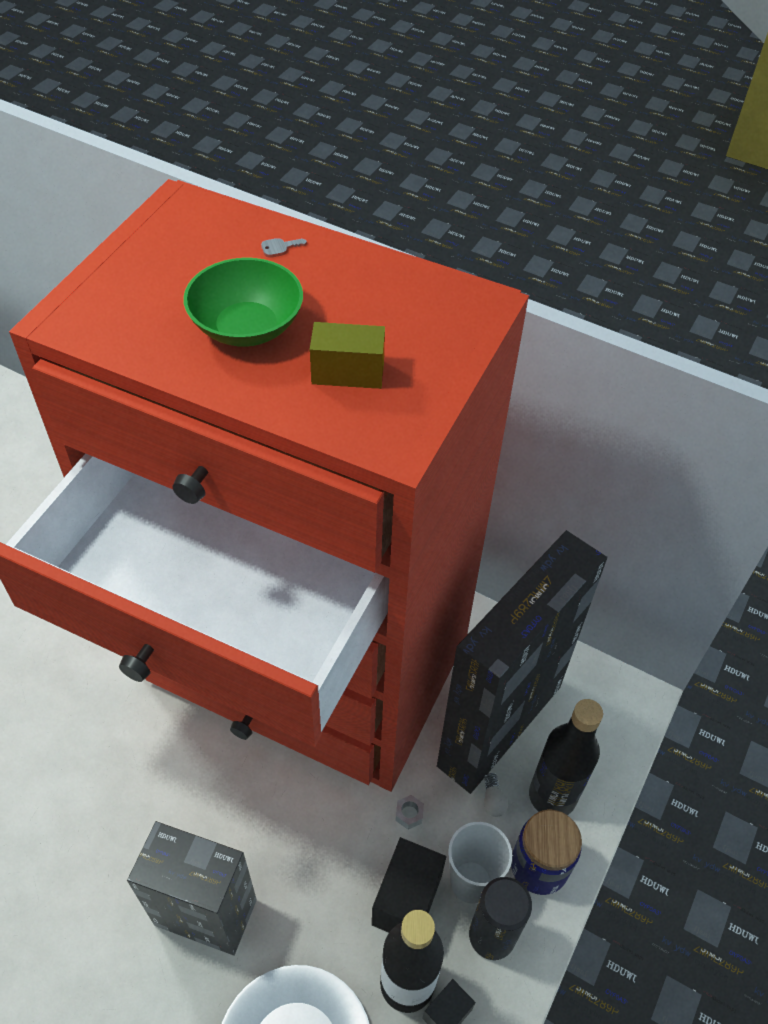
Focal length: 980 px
Operator: what depth is the nut seen at (414,804) at
Robot: 46.7 inches.
Operator: How far into the scene is the can seen at (500,918), counting from the camera?
Robot: 39.1 inches.
Operator: Give the depth of the bottle seen at (411,962) relative to the camera.
Robot: 36.6 inches.
Operator: Is the cup seen at (477,859) out past 80 inches from the camera?
Robot: No.
Operator: How much distance separates the camera from point (403,875)?
Robot: 42.3 inches.
Operator: Is the gap between the camera and point (291,974) smaller than 60 inches?
Robot: Yes.
Operator: dist the nut seen at (414,804) to the bottle seen at (411,962)?
Robot: 10.5 inches.
Operator: Give the depth of point (358,746) relative to the camera.
Robot: 44.1 inches.
